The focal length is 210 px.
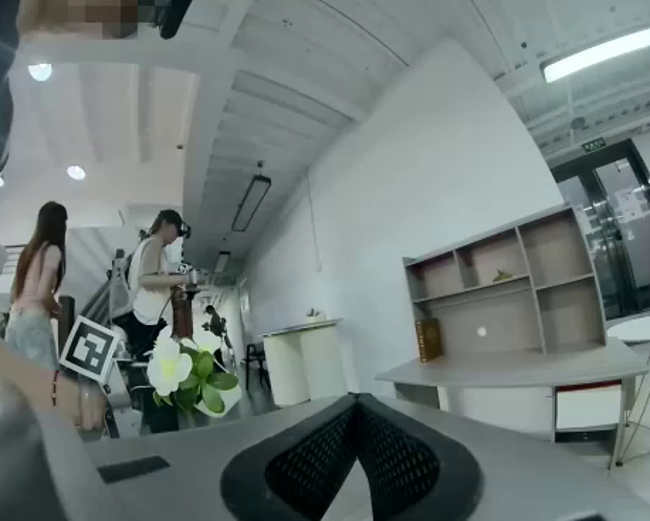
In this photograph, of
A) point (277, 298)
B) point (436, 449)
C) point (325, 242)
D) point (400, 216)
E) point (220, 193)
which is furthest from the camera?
point (277, 298)

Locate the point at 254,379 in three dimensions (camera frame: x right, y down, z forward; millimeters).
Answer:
(-1204, 1909, 3169)

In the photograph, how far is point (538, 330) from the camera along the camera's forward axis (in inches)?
25.67

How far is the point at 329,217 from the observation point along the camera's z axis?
81.88 inches

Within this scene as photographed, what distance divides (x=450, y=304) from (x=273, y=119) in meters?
2.136

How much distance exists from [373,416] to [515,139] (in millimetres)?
1375

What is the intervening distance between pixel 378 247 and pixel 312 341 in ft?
2.698

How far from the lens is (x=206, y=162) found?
202.6 centimetres

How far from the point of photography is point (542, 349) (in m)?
0.544

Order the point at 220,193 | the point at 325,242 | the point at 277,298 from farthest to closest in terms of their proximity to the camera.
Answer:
the point at 277,298
the point at 220,193
the point at 325,242

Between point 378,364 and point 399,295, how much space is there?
563mm

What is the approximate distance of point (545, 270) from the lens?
634 millimetres

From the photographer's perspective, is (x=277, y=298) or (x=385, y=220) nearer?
(x=385, y=220)

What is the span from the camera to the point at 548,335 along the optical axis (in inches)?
22.84

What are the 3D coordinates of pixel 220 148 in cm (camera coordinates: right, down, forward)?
(-108.3, -115.7, 206.2)

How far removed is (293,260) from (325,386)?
1.643 metres

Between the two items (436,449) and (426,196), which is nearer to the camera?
(436,449)

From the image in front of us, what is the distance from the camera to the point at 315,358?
139.9 centimetres

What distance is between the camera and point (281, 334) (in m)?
1.853

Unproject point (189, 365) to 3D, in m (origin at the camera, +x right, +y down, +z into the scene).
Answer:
(-0.146, 0.104, 0.194)

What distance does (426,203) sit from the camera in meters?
1.231

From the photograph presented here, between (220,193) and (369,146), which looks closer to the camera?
(369,146)

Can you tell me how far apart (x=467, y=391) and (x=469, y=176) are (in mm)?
1192
